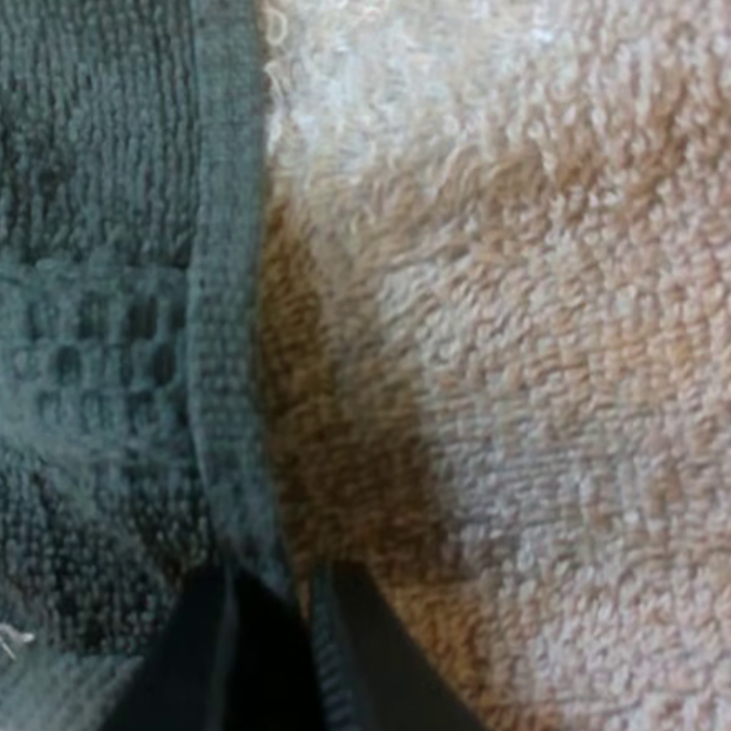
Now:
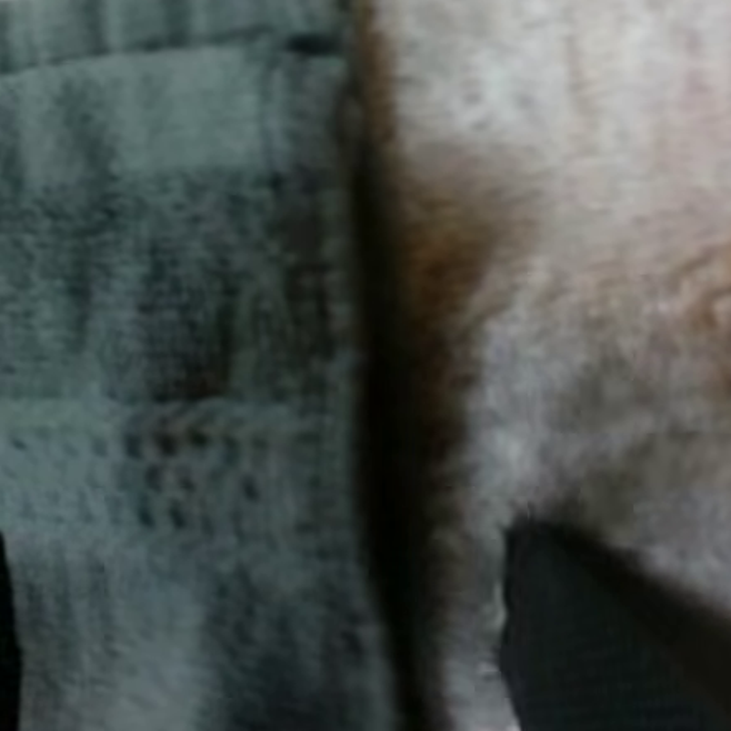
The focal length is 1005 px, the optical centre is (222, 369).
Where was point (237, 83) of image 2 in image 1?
out of view
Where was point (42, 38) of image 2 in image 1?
out of view
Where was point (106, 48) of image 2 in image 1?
out of view
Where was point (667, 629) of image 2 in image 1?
on the gripper
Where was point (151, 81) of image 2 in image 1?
out of view
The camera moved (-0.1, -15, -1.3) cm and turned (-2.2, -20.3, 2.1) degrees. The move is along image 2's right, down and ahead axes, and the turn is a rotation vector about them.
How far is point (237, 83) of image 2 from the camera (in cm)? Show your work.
Match in image 1: out of view, so can't triangulate
Depth by eye ≈ 11.2 cm
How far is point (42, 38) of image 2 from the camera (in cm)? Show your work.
Match in image 1: out of view, so can't triangulate
Depth by eye ≈ 12.9 cm
